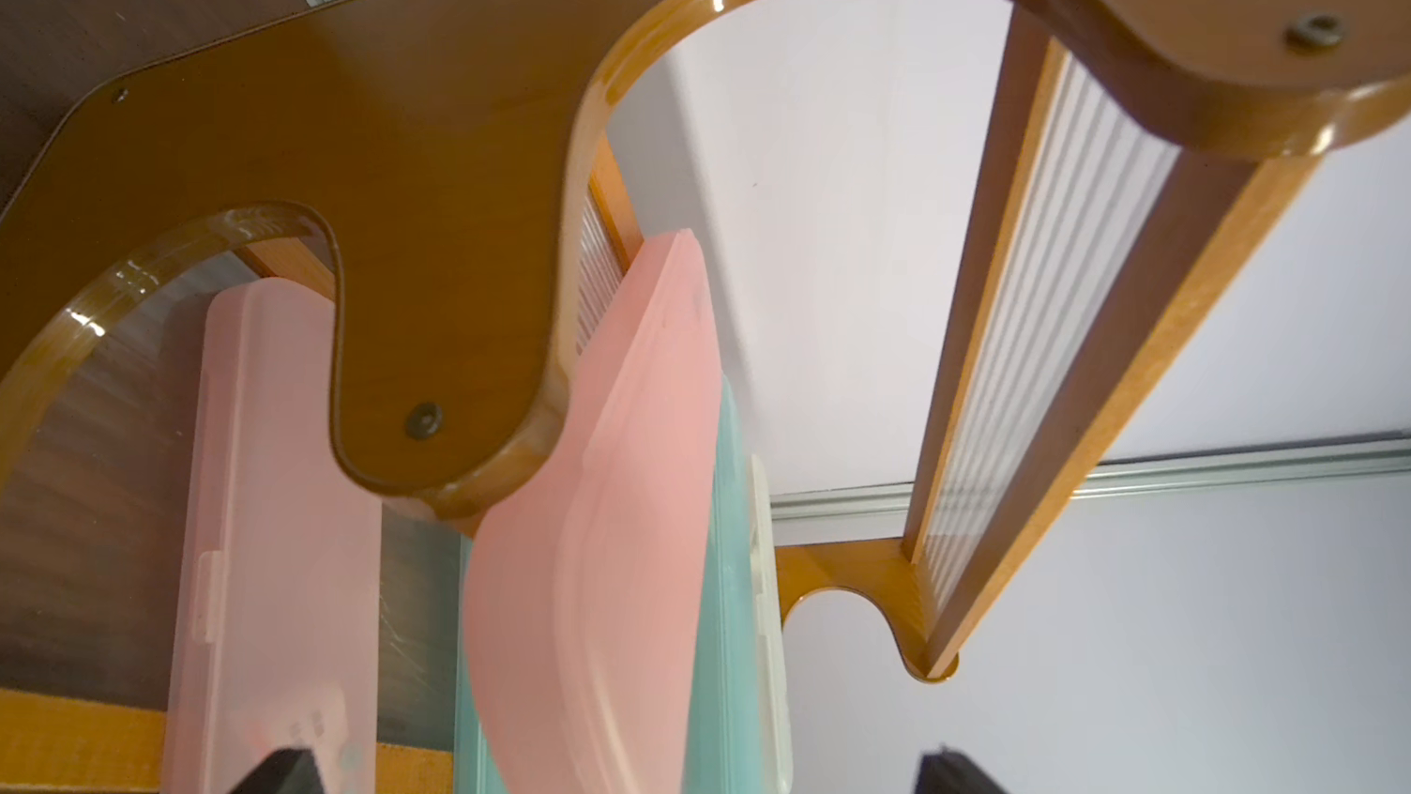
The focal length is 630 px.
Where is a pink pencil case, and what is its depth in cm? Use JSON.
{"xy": [277, 648], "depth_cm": 21.0}
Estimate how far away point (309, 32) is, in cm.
17.7
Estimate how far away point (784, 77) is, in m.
0.387
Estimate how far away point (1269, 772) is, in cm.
61.0
